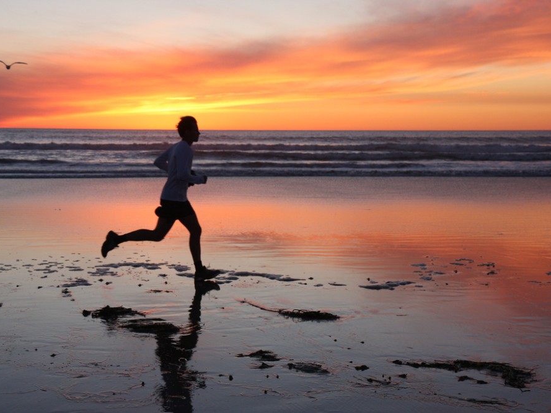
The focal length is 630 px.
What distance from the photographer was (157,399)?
11.5ft

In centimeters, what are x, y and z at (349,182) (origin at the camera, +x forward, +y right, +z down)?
(2095, 248, -81)

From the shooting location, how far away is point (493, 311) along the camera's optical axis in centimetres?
541

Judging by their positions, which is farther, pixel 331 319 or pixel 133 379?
pixel 331 319

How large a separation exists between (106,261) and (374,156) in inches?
1102

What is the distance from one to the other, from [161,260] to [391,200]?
27.1 ft

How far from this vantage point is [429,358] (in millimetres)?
4208

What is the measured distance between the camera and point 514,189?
18358 millimetres

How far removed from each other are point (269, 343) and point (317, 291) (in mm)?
1681

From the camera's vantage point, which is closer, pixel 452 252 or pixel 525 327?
pixel 525 327

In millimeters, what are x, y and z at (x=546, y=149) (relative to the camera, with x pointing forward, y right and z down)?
(39895, 17229, -3627)

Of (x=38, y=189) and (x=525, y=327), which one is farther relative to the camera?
(x=38, y=189)

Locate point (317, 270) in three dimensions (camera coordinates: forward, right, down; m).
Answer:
(7.10, 0.47, 0.73)

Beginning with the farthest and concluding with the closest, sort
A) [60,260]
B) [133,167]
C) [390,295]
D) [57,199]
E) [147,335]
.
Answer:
[133,167] → [57,199] → [60,260] → [390,295] → [147,335]

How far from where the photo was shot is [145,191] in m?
17.1

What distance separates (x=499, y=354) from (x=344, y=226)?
633 cm

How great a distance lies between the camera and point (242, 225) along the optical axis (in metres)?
10.7

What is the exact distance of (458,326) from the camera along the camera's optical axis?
497 centimetres

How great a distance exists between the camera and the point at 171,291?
6104 mm

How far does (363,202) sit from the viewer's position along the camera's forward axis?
1432cm

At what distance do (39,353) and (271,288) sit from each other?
8.21 ft

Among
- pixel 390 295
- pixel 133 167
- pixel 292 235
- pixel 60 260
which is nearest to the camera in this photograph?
pixel 390 295

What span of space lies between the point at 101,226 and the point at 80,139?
60165mm
